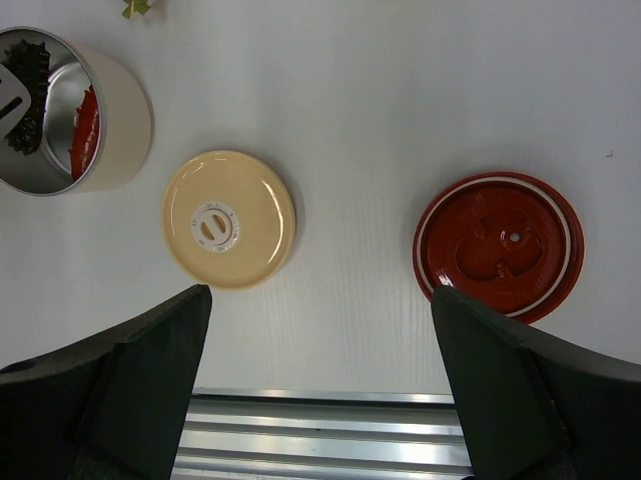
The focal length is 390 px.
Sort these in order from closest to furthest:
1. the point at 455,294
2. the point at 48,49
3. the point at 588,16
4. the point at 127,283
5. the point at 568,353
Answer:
1. the point at 568,353
2. the point at 455,294
3. the point at 588,16
4. the point at 48,49
5. the point at 127,283

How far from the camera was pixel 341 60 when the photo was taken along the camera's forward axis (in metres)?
0.289

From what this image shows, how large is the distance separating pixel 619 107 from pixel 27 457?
344mm

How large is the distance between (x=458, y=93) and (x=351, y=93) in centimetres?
7.7

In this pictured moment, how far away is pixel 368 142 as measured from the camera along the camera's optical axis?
297mm

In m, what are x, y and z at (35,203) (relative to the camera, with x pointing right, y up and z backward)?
(-0.268, 0.038, -0.360)

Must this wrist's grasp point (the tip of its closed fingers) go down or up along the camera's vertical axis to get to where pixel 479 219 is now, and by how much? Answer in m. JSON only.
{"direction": "up", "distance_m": 0.038}

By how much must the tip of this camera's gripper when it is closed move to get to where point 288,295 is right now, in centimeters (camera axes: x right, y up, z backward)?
(-2.8, -2.4, -18.4)

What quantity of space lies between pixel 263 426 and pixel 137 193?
0.787ft

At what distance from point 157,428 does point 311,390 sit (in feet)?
0.848

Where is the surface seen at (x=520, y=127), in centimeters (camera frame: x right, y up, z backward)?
(13.9, 8.3, -27.6)

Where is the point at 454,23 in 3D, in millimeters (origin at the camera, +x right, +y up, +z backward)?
(90, 154, -271)

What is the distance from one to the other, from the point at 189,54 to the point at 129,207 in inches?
5.48

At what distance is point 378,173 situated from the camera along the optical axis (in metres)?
0.300

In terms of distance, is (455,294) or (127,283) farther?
(127,283)

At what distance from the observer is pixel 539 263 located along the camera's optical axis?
0.933 ft

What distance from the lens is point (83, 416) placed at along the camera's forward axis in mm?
72

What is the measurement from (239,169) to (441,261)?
171 millimetres

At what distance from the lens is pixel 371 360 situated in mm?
331

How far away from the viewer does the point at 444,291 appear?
0.450 ft

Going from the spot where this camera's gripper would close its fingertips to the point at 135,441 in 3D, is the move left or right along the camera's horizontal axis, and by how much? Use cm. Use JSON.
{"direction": "left", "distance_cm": 4.3}

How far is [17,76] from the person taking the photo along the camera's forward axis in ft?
0.964

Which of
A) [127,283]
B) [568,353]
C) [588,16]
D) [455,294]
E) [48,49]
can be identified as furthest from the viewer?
[127,283]

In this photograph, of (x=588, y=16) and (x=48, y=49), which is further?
(x=48, y=49)

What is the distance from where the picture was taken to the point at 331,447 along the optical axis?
35.4 cm

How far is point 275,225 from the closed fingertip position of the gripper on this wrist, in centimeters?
17.1

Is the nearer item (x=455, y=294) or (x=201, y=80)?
(x=455, y=294)
